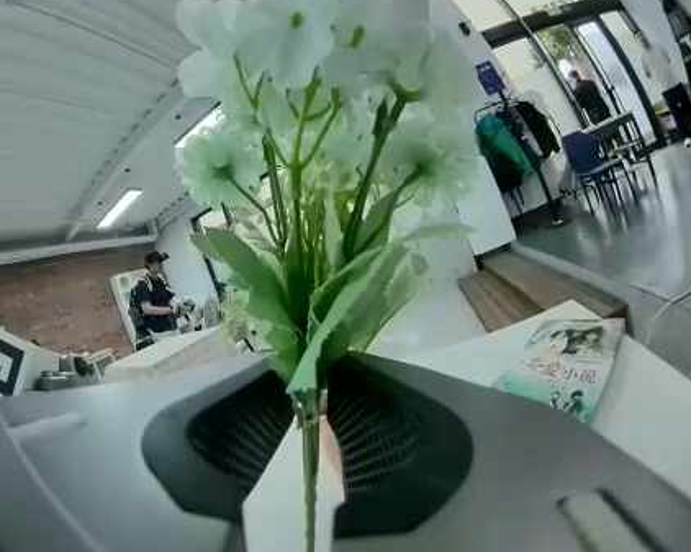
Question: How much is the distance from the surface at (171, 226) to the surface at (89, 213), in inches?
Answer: They're about 58.9 inches apart.

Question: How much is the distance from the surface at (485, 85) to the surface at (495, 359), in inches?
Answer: They're about 142.1 inches apart.

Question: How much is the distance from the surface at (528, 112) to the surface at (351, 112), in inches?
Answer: They're about 136.0 inches apart.

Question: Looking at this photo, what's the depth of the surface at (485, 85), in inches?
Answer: About 95.7 inches from the camera.

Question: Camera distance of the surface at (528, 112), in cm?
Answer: Roughly 215.8 centimeters.

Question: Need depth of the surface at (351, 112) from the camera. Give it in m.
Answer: That's 0.084 meters.

